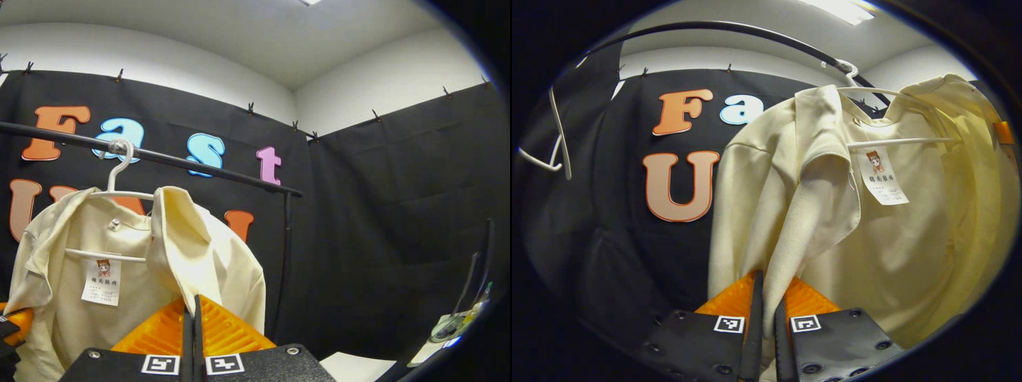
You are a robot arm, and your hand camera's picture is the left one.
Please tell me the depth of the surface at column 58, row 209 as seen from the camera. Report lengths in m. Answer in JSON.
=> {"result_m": 0.230}
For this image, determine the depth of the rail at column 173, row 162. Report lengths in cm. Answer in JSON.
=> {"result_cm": 35.2}
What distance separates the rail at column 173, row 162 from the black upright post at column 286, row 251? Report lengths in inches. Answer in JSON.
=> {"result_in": 14.6}
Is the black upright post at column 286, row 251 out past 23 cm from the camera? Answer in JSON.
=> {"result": true}
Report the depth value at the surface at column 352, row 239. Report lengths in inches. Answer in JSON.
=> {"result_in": 49.8}
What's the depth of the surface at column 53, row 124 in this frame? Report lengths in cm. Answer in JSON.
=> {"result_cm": 64.0}
